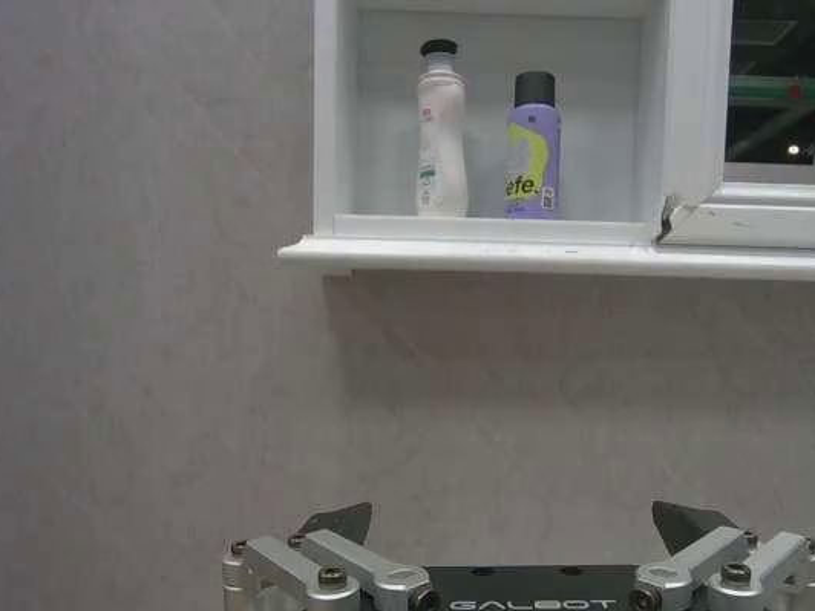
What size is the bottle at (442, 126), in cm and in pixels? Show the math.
Actual size ≈ 14.4 cm
Edge pixels: (442, 40), (442, 215)
Apparent size = 215 - 40 = 175 px
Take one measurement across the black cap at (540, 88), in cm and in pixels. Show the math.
Actual size ≈ 3.3 cm
Edge pixels: (515, 88), (555, 88)
Apparent size = 555 - 515 = 40 px
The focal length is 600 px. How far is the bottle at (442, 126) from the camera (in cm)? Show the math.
Distance from the camera = focal length * actual size / apparent size = 600 * 14.4 / 175 = 49.4 cm
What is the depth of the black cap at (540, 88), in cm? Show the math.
Distance from the camera = focal length * actual size / apparent size = 600 * 3.3 / 40 = 49.5 cm
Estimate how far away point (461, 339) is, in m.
0.599
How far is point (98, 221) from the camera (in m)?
0.590
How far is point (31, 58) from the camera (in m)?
0.577
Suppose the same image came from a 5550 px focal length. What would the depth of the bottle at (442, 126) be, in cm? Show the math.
Distance from the camera = focal length * actual size / apparent size = 5550 * 14.4 / 175 = 456.7 cm
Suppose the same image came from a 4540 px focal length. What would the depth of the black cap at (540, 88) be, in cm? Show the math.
Distance from the camera = focal length * actual size / apparent size = 4540 * 3.3 / 40 = 374.6 cm
